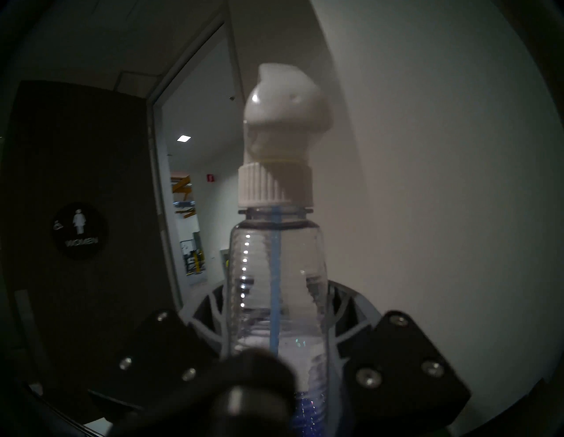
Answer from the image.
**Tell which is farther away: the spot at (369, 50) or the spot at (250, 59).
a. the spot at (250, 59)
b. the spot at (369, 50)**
a

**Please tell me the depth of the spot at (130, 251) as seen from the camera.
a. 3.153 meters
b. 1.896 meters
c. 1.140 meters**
c

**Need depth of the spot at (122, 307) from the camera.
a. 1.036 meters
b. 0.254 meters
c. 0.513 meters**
a

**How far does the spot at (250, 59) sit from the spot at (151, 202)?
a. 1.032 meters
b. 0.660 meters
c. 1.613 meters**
a

